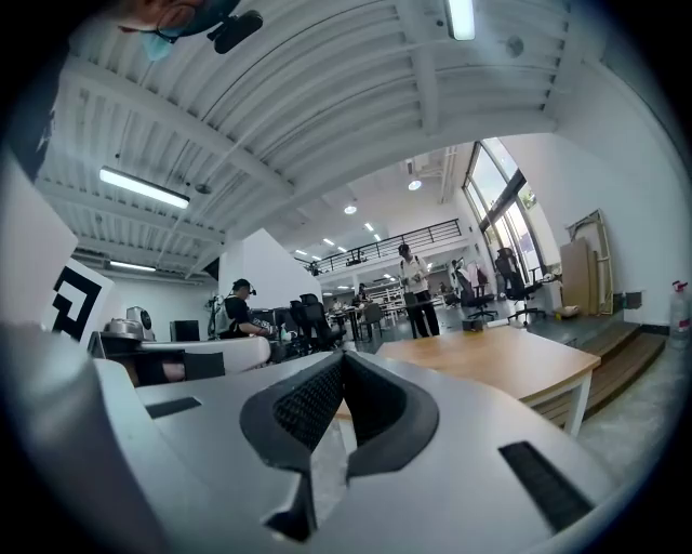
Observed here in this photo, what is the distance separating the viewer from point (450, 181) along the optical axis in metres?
4.92

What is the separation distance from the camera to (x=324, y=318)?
2.31 meters

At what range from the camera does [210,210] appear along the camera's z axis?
6.718 ft

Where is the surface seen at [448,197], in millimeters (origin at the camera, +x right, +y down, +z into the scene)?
(4282, -3156, 5857)

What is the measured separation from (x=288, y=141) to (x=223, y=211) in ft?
5.34

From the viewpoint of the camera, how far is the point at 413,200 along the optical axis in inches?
253.15

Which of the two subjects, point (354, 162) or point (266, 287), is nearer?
point (354, 162)

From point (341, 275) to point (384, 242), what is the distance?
2407mm

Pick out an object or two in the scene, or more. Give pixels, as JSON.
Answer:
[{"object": "table", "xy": [508, 364]}]

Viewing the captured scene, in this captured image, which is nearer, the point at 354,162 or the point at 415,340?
the point at 415,340

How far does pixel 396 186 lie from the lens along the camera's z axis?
617.0 centimetres

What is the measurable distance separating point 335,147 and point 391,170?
15.175 feet

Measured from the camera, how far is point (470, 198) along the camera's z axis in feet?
15.49

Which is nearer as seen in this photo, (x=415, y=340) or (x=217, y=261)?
(x=415, y=340)

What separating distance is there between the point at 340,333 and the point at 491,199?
5.38 metres

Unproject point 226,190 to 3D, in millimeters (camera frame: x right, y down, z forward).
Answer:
(-1651, -1120, 1804)

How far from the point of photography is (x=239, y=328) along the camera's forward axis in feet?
5.18

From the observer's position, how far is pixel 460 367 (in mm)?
596
